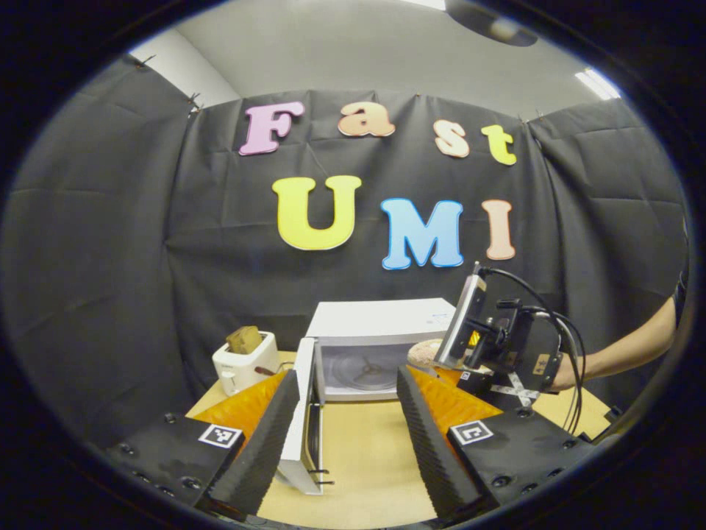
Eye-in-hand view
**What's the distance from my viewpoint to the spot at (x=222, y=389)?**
About 562 millimetres.

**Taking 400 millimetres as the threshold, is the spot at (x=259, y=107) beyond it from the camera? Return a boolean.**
True

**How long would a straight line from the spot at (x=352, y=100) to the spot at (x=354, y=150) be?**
About 353 millimetres.

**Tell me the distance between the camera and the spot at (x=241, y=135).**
About 815 millimetres.

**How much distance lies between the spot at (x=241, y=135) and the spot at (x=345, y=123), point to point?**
About 469 millimetres.

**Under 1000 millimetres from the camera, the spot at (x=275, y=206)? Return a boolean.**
True

